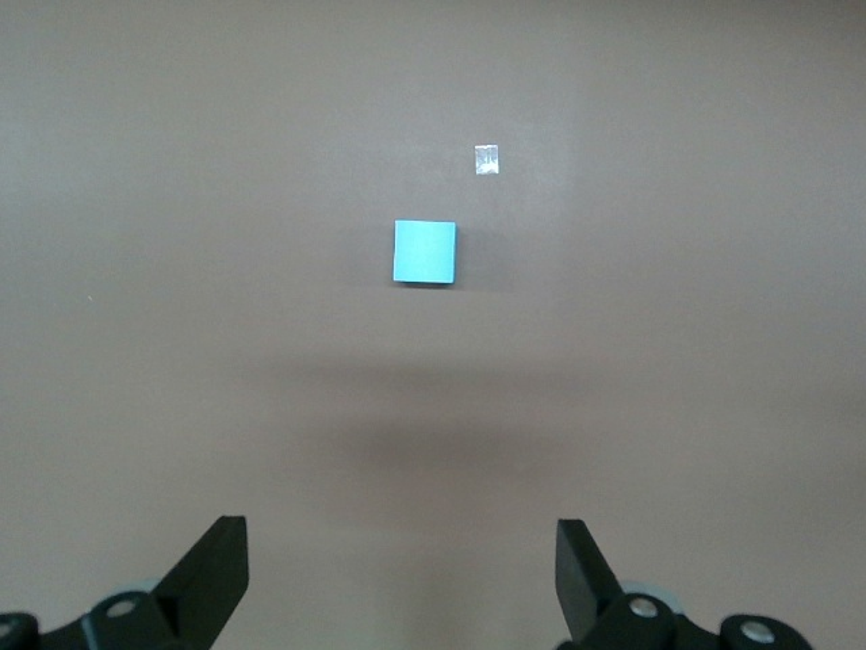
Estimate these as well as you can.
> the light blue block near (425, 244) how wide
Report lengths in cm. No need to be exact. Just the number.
6
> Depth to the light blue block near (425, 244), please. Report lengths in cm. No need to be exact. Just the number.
53
